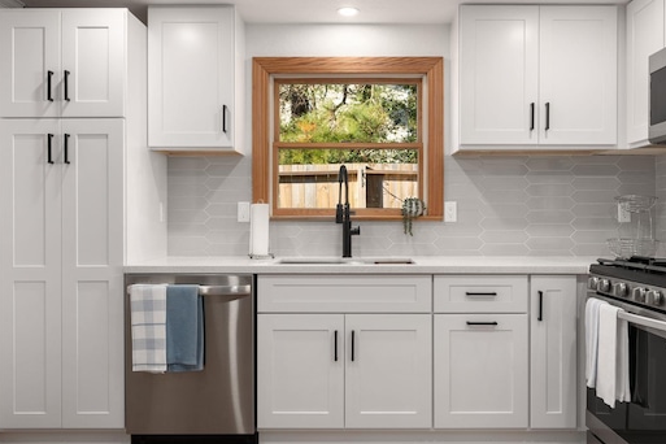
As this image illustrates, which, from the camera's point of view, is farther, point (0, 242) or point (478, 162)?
point (478, 162)

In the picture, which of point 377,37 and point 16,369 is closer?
point 16,369

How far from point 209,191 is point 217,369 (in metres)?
1.14

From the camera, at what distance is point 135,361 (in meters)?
3.05

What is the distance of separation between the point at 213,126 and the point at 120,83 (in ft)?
1.69

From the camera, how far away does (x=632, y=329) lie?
2419mm

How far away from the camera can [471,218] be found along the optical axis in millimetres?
3696

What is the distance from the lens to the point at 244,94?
370 centimetres

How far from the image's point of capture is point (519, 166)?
3669 mm

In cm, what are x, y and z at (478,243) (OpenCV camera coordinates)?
(86, 13, 369)

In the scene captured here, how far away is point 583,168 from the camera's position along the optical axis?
3.64 metres

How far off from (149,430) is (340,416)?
93 cm

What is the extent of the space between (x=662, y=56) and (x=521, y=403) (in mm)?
1742

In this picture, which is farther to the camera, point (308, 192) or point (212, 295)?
point (308, 192)

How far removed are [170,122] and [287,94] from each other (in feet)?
2.53

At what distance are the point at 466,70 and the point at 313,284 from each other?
4.55ft

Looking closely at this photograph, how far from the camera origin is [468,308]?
3.07m

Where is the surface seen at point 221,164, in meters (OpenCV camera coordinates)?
(-0.66, -0.34, 3.76)

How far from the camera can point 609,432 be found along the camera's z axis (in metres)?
2.67

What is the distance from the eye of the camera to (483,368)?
10.0 ft

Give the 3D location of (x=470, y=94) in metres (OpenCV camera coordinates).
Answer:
(0.73, -0.68, 3.32)
